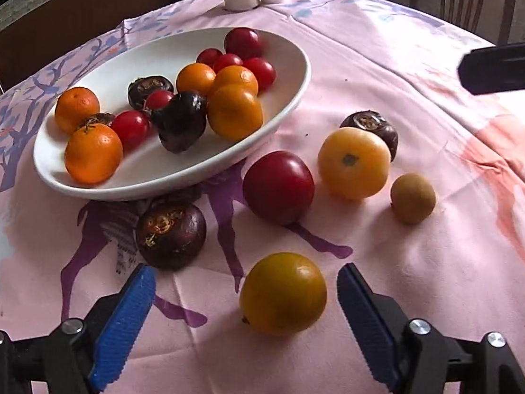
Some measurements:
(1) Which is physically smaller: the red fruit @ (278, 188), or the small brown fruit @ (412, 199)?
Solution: small brown fruit
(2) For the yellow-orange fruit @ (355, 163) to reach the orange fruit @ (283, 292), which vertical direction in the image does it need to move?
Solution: down
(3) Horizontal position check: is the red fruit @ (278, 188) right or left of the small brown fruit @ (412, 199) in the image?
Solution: left
